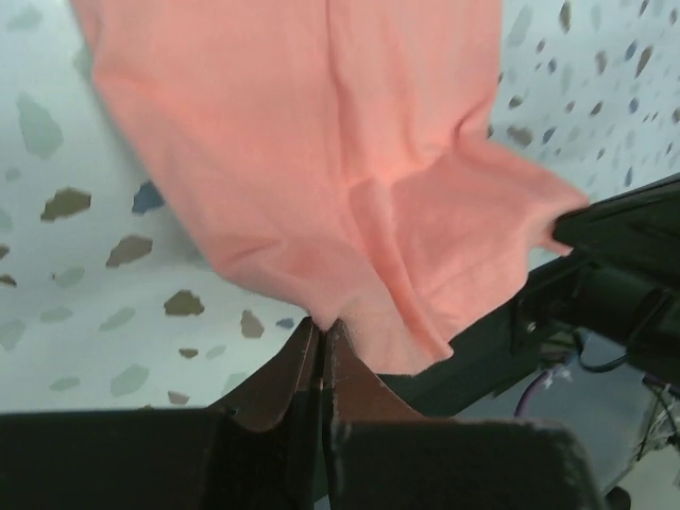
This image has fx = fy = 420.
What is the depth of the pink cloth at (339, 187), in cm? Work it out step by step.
Actual size ≈ 20.6 cm
Edges: (158, 187), (571, 187)
Apparent size = 571 - 158 = 413 px
Depth = focal length * actual size / apparent size = 420 * 20.6 / 413 = 20.9 cm
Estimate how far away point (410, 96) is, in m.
0.233
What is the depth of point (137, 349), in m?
0.202
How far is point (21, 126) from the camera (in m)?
0.150
